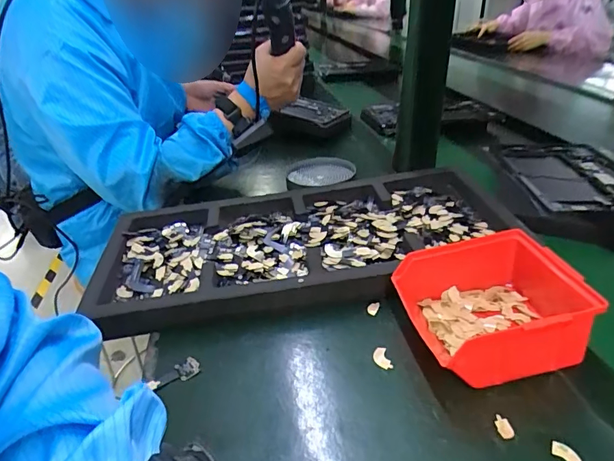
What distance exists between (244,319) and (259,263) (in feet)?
0.253

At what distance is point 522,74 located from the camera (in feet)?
4.596

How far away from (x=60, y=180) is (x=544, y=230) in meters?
0.749

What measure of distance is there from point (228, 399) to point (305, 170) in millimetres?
451

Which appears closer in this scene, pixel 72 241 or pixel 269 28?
pixel 269 28

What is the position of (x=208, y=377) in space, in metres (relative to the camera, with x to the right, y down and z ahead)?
(-0.088, 0.131, 0.390)

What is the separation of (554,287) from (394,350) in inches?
7.04

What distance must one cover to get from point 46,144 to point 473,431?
687mm

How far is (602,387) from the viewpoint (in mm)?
345

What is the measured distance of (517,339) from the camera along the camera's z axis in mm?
323

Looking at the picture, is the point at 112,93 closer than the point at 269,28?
Yes

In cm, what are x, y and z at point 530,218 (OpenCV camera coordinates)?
(28.5, -1.5, 55.8)

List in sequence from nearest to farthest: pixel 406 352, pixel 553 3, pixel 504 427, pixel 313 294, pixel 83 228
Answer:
pixel 504 427
pixel 406 352
pixel 313 294
pixel 83 228
pixel 553 3

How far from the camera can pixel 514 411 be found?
333mm

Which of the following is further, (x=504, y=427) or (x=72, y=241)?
(x=72, y=241)

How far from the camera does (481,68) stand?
143.5cm

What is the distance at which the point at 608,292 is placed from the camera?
43.1 cm

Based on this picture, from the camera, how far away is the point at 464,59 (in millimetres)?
1505

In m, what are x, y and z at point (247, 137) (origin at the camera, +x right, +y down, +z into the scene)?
(-0.094, -0.146, 0.686)

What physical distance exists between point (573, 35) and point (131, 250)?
4.979ft

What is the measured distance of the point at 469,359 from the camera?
331 mm

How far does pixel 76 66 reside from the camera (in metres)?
0.599

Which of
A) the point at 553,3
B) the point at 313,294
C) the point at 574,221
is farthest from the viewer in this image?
the point at 553,3
